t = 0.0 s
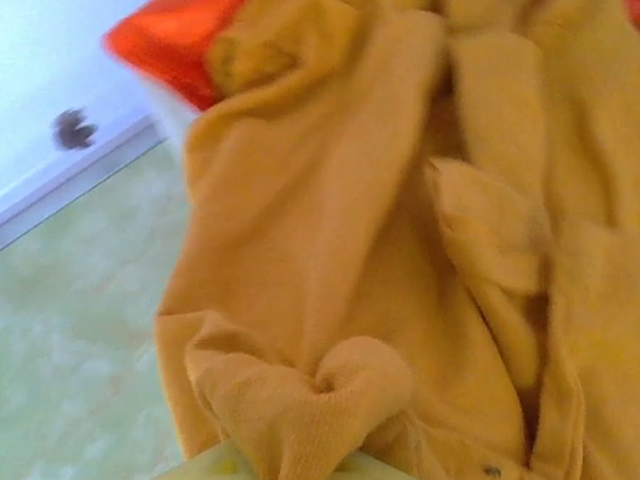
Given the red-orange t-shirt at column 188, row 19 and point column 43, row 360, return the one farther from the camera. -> Point column 43, row 360.
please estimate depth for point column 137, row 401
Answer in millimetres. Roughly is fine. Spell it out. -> Three hundred forty-five millimetres.
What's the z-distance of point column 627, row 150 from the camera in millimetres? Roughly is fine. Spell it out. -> Two hundred millimetres.
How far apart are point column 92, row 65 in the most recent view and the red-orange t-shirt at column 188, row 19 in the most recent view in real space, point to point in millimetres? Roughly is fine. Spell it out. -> One hundred thirty millimetres.
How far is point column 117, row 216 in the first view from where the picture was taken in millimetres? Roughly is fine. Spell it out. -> Four hundred nine millimetres.
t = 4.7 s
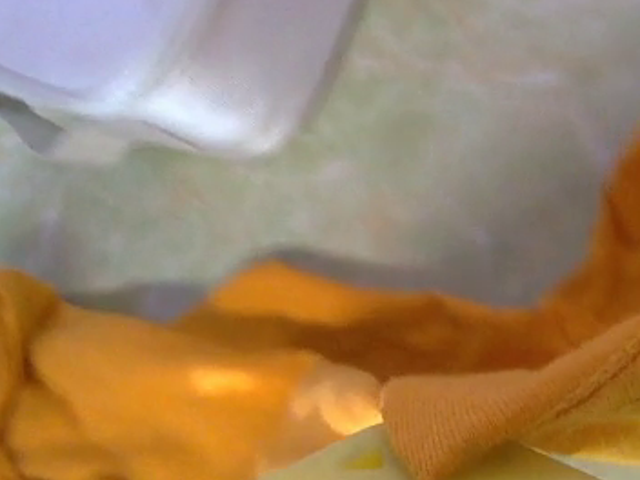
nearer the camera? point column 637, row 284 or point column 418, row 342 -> Point column 637, row 284.
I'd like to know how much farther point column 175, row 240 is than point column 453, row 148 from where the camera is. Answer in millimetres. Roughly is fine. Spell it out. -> Seventy-eight millimetres.
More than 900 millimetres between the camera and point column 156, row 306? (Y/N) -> N.
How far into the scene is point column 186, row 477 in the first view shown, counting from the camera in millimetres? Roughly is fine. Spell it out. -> Seventy-five millimetres.
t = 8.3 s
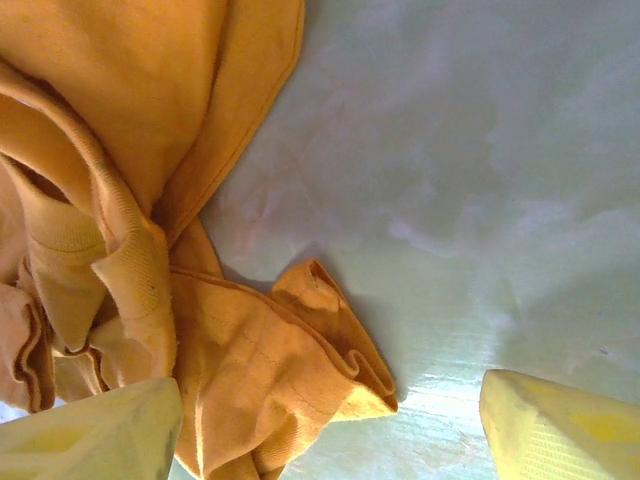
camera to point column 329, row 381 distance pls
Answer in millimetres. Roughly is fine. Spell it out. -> One hundred fifteen millimetres.
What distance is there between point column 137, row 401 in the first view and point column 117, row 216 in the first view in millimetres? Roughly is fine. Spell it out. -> One hundred forty-one millimetres.
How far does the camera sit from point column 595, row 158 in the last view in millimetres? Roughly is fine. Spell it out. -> Eighty-one millimetres.
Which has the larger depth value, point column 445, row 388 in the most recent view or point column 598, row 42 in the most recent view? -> Point column 445, row 388 in the most recent view.
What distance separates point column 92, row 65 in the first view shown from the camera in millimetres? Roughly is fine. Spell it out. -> Three hundred ninety-three millimetres.
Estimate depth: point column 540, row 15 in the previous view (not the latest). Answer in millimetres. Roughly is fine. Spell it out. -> Two hundred eighty millimetres.
